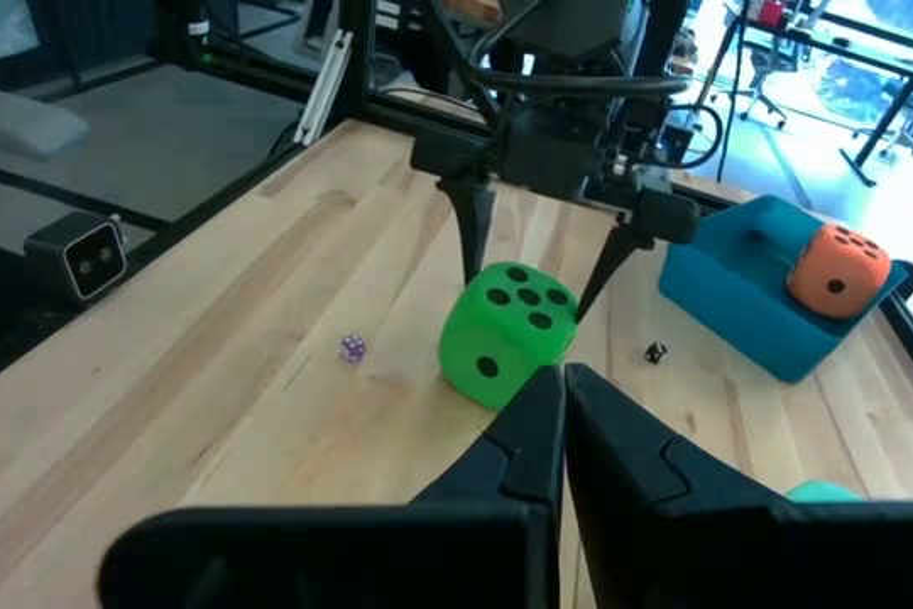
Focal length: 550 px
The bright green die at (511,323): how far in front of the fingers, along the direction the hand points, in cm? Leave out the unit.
23.1

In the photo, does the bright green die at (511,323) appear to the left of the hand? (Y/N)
Y.

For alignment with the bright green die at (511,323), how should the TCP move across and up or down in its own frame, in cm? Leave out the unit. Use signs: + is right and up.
[-1.7, -8.3]

